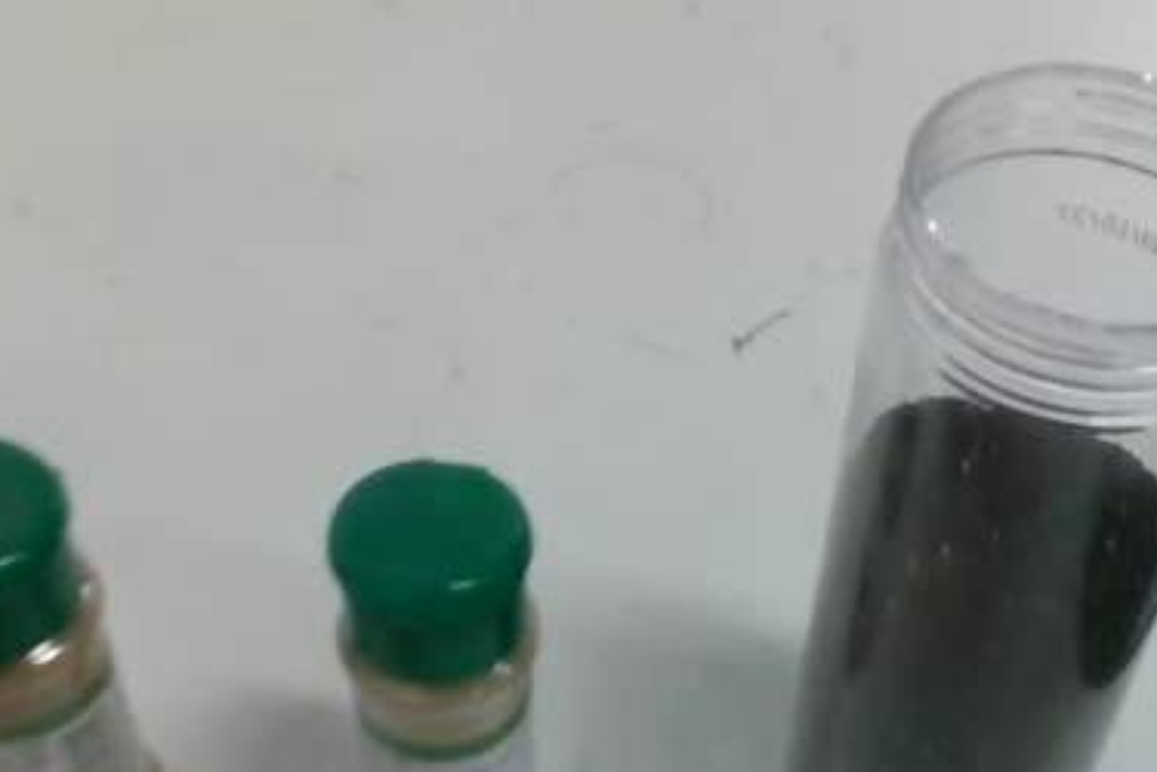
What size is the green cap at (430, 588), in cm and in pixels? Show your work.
Actual size ≈ 4.0 cm
Edges: (430, 461), (430, 680)
Size in pixels = 680 − 461 = 219 px
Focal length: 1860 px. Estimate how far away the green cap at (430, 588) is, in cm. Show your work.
Depth = focal length × actual size ÷ size in pixels = 1860 × 4.0 ÷ 219 = 34.0 cm
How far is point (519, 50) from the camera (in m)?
0.572
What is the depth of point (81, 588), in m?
0.342
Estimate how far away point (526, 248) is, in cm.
52.1
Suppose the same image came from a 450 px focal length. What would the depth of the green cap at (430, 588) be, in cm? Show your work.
Depth = focal length × actual size ÷ size in pixels = 450 × 4.0 ÷ 219 = 8.2 cm
